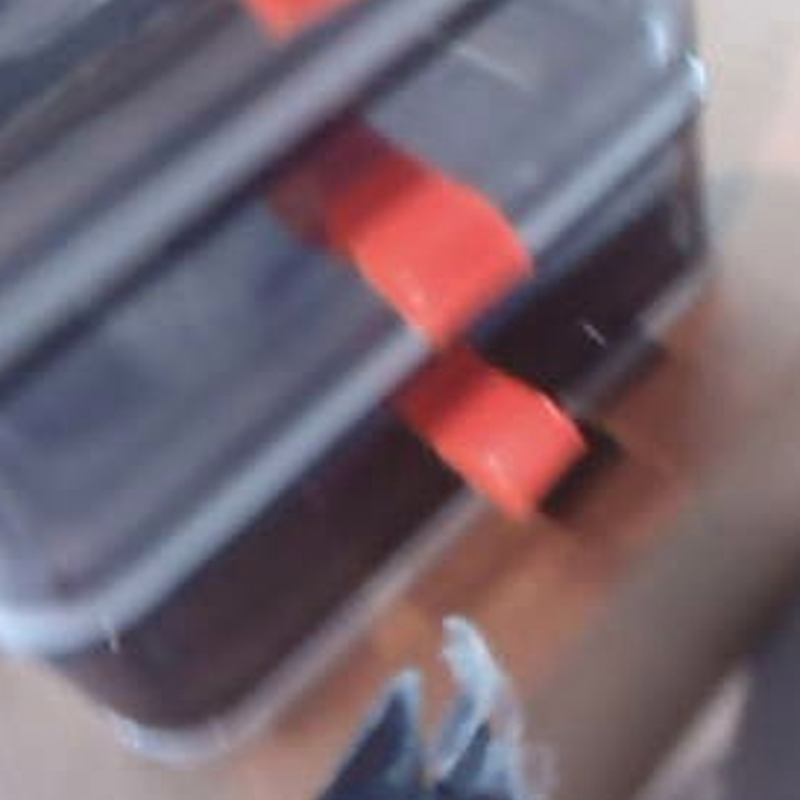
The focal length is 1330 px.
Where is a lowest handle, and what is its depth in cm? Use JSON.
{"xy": [493, 429], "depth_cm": 19.3}
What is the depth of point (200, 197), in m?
0.13
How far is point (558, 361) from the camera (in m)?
0.22
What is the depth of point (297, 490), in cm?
18.1
